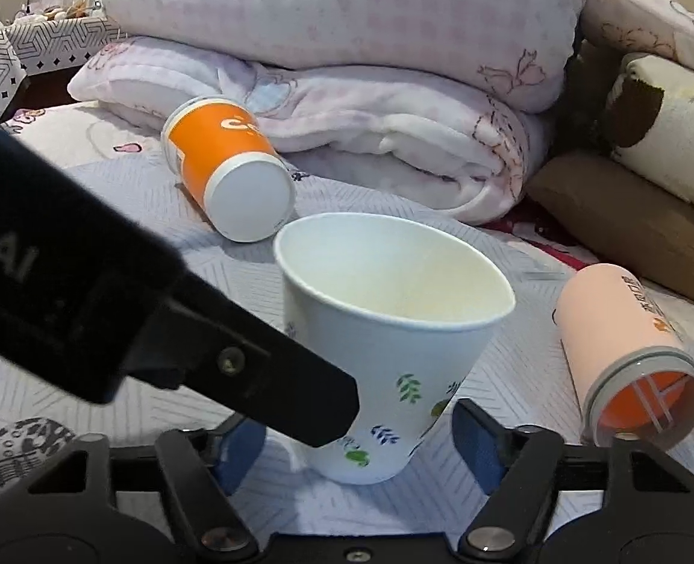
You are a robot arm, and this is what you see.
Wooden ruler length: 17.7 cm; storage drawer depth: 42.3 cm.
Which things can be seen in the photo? Paper cup, orange and white container, pink container, folded bedding, black gripper
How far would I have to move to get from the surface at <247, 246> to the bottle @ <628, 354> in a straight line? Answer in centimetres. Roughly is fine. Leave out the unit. 24
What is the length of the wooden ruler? 17.7 cm
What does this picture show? A black robotic gripper is positioned around a white paper cup with leaf prints on a bed, with an orange and white container, a pink container and folded bedding nearby.
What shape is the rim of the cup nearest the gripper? Round
